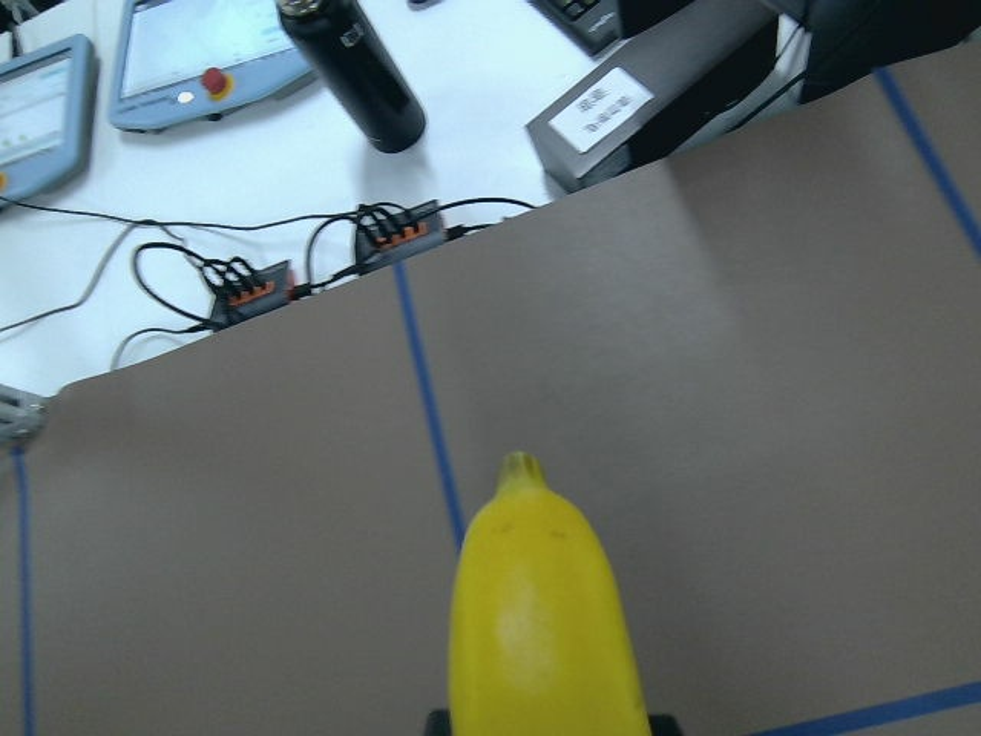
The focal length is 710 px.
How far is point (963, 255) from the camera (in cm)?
47.2
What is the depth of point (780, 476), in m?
0.460
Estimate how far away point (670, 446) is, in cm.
48.5
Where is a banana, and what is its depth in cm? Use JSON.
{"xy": [543, 666], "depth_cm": 12.3}
